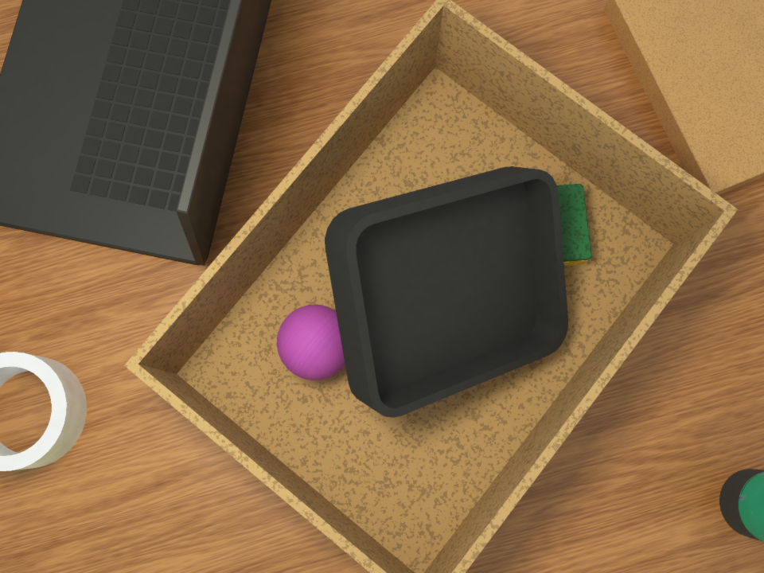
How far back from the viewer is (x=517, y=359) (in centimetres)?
69.3

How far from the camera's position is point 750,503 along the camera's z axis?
25.98 inches

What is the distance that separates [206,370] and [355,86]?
309mm

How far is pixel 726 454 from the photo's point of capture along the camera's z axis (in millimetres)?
729

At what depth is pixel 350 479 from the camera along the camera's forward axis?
724 mm

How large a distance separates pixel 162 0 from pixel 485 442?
0.53 meters

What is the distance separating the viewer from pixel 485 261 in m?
0.69

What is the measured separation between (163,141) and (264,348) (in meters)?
0.22

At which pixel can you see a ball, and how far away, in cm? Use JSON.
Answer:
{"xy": [311, 342], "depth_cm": 67.9}

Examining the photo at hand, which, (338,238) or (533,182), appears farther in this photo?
(533,182)

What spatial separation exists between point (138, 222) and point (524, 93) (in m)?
0.37

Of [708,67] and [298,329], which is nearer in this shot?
[298,329]

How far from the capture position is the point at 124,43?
31.00 inches

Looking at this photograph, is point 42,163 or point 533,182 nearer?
point 533,182

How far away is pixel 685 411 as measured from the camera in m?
0.73

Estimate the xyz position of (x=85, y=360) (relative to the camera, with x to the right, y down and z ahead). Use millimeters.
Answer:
(-274, 68, 747)

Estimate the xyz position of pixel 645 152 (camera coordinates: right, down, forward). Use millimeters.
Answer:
(214, -109, 653)

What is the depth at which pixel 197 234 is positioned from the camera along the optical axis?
631 mm
